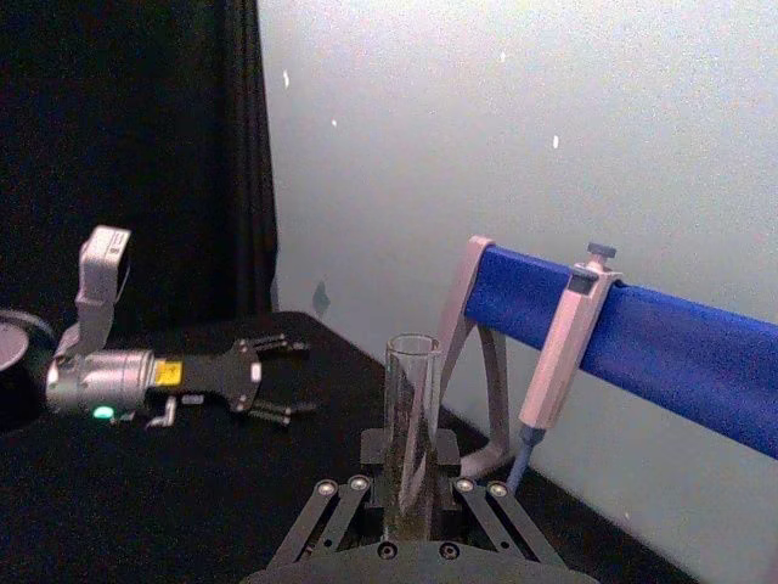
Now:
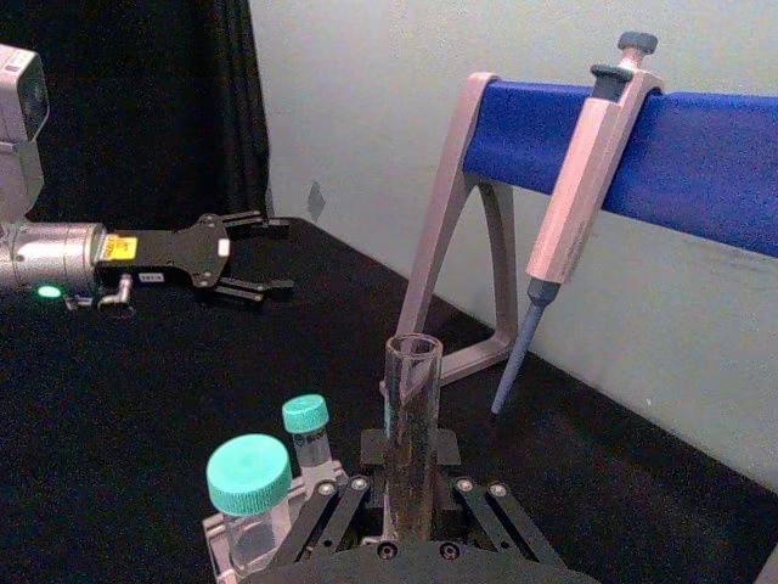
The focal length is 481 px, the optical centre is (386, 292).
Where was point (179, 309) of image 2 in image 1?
[197, 410]
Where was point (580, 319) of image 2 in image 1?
[564, 435]
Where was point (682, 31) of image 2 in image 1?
[637, 216]
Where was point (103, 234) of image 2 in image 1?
[152, 360]
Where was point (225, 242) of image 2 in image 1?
[257, 367]
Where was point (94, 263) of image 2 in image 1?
[145, 388]
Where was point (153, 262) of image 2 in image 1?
[195, 386]
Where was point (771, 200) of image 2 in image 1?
[702, 383]
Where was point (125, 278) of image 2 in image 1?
[171, 401]
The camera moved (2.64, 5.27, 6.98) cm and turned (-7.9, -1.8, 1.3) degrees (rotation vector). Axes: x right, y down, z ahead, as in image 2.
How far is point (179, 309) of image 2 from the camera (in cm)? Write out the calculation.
In image 1: (197, 410)
Lens distortion: small
Without the rotation = (197, 410) rotated by (7.9, 1.8, -1.3) degrees = (220, 345)
Disparity in x = 220 - 179 = 41 px
Pixels from centre = 220 - 386 = -166 px
Depth = (focal length · move right - pixels from centre · move ahead) / disparity = (481 · 2.64 - (-166) · 6.98) / 41 = (1269.84 - (-1158.68)) / 41 = 2428.52 / 41 = 59.2 cm
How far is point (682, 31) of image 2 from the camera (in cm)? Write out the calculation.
In image 1: (637, 216)
Lens distortion: small
Without the rotation = (637, 216) rotated by (7.9, 1.8, -1.3) degrees = (663, 138)
Disparity in y = 138 - 31 = 107 px
Pixels from centre = 138 - 292 = -154 px
Depth = (focal length · move down - pixels from centre · move ahead) / disparity = (481 · 5.27 - (-154) · 6.98) / 107 = (2534.87 - (-1074.92)) / 107 = 3609.79 / 107 = 33.7 cm
